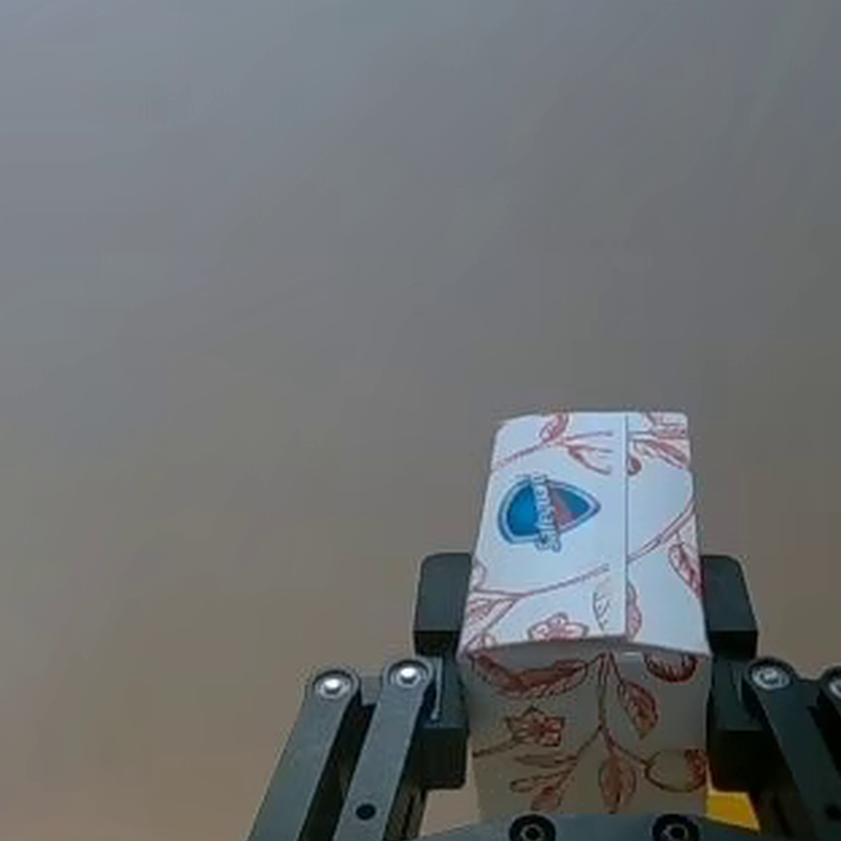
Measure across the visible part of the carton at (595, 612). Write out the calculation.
Actual span ≈ 3.4 cm
Edge pixels: (466, 618), (700, 608)
Apparent span = √((700 − 466)² + (618 − 608)²) = 234 px
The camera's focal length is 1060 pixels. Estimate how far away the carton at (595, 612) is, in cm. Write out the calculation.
Distance = focal length × actual span / apparent span = 1060 × 3.4 / 234 = 15.4 cm
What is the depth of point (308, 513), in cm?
42.4
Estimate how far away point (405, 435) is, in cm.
41.6
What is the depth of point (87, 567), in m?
0.44
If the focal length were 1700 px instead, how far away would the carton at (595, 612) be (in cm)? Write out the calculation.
Distance = focal length × actual span / apparent span = 1700 × 3.4 / 234 = 24.7 cm
